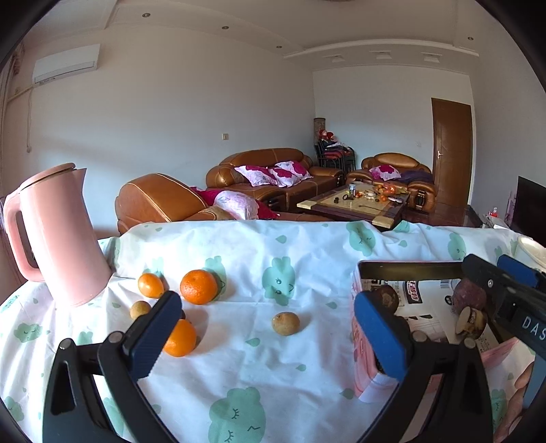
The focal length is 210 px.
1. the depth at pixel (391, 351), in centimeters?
6.1 cm
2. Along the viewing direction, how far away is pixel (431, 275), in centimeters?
21.4 cm
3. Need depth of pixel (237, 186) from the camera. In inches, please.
91.2 in
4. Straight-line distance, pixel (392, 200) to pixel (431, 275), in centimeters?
179.8 cm
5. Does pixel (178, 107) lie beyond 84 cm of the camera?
yes
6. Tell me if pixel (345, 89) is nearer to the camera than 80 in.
no
